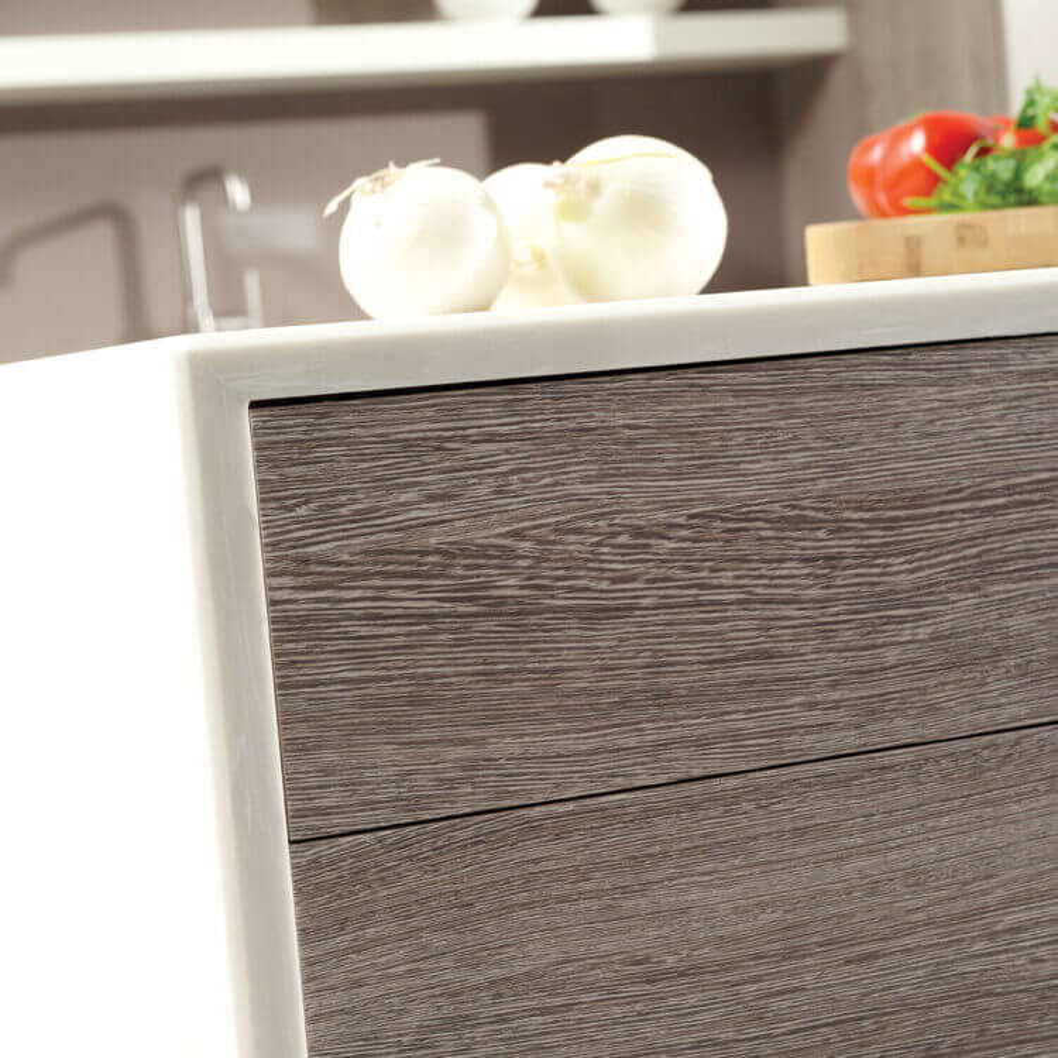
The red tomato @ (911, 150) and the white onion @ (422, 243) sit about 379 millimetres from each other.
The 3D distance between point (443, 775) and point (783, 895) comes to 168 millimetres.
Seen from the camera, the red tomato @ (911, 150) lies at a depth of 1234 millimetres.
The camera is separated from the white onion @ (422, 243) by 975 millimetres.
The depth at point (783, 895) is 970 millimetres.
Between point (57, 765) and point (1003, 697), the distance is 446 millimetres.
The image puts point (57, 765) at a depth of 1047 millimetres.
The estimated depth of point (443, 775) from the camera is 917 millimetres.
